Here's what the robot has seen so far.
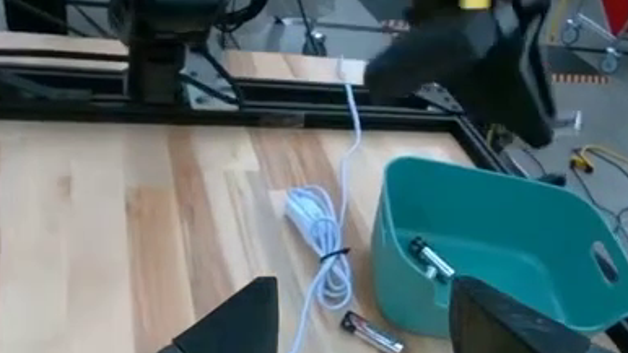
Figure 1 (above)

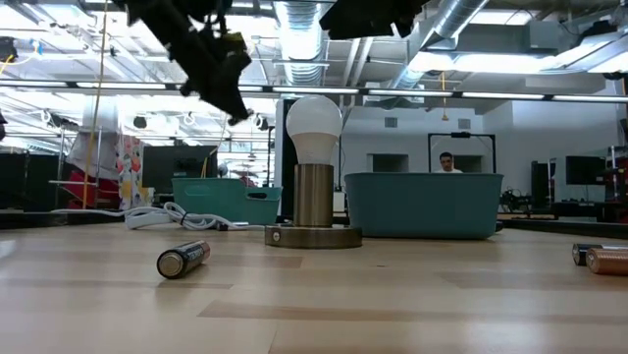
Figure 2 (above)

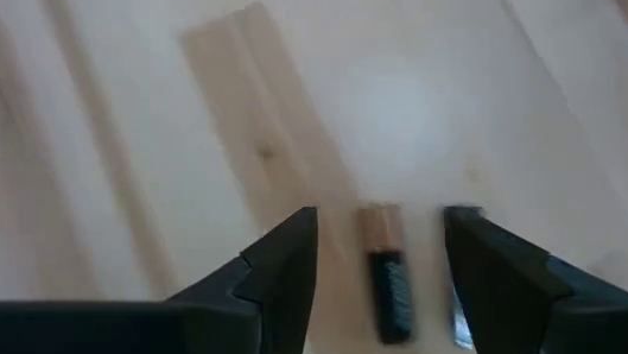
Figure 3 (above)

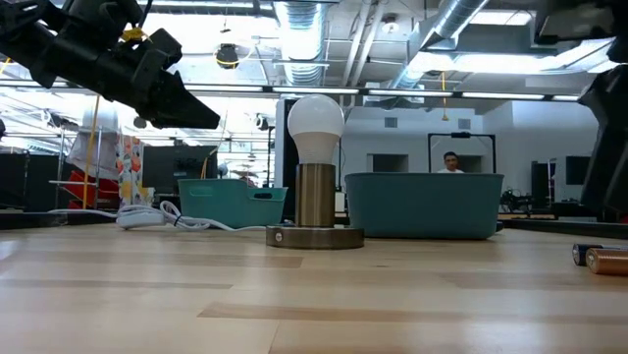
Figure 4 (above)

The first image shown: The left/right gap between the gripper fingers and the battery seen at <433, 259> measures ninety-eight millimetres right.
